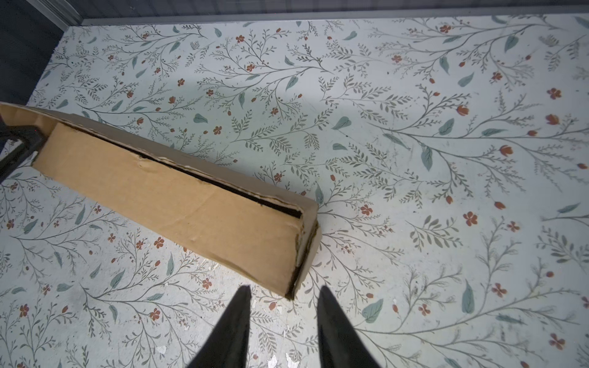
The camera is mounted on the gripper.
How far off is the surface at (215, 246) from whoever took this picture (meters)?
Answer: 0.149 m
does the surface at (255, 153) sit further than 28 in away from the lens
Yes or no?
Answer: no
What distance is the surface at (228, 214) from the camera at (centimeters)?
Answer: 15.2 cm
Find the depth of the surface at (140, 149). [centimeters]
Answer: 18.3 cm
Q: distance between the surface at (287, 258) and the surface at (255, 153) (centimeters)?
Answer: 23.4 cm
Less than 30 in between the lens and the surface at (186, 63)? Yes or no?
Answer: yes
